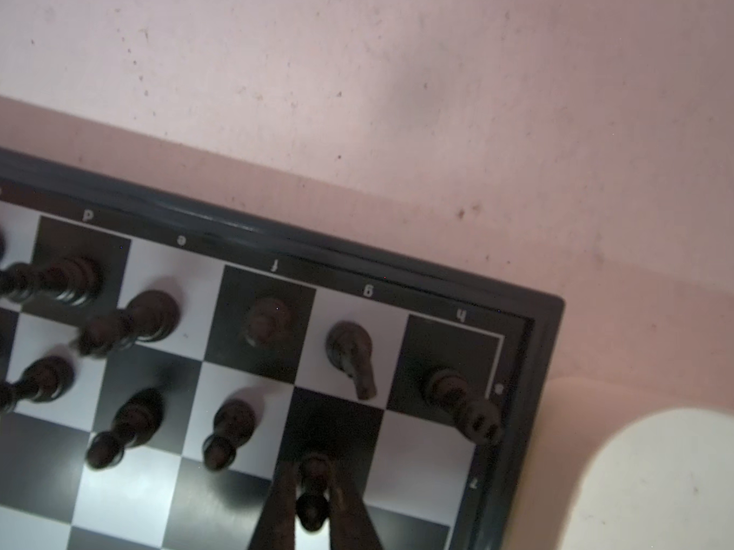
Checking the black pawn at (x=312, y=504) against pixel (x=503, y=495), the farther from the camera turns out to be pixel (x=503, y=495).
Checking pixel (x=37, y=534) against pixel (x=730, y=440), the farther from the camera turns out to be pixel (x=730, y=440).
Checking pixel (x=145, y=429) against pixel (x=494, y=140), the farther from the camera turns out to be pixel (x=494, y=140).
